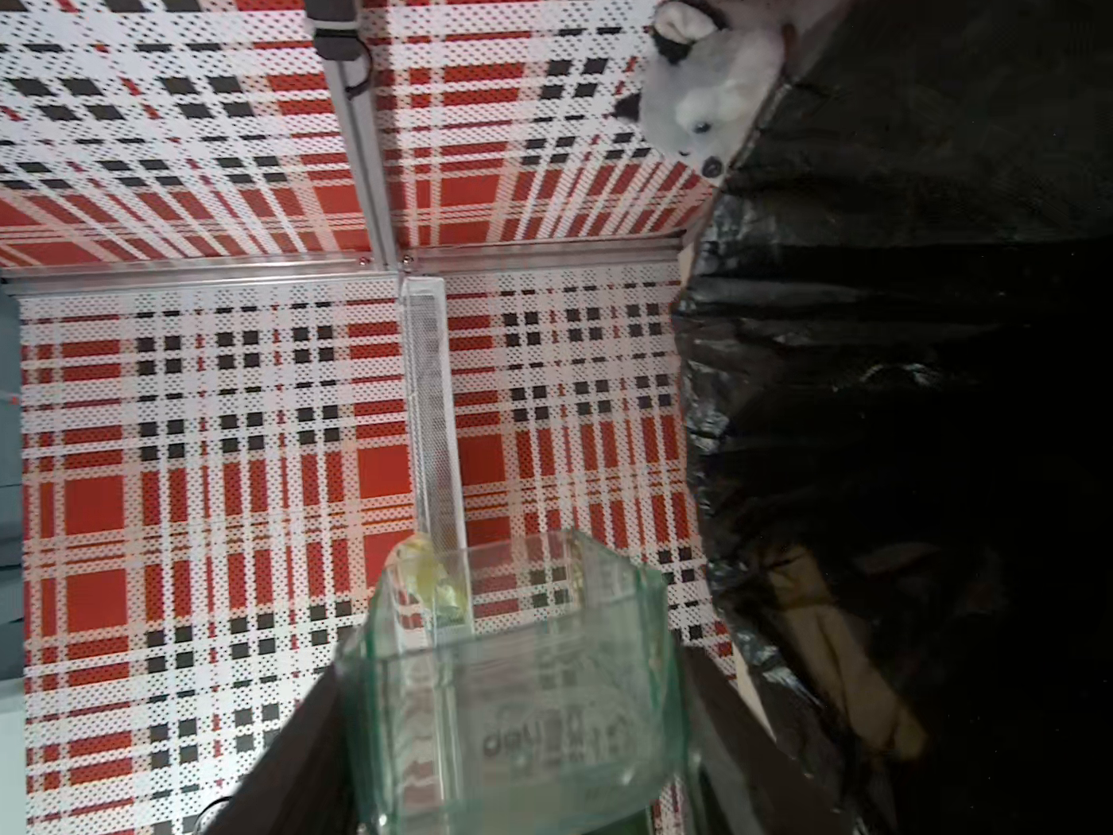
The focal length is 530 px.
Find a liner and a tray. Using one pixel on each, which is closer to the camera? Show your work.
Liner: pixel (984, 417), depth ≈ 24.3 cm
Tray: pixel (514, 706), depth ≈ 7.6 cm
Compare the depths: 7.6 < 24.3
Answer: tray
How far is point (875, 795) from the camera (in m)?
0.170
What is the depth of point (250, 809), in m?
0.065
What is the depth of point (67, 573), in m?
0.701
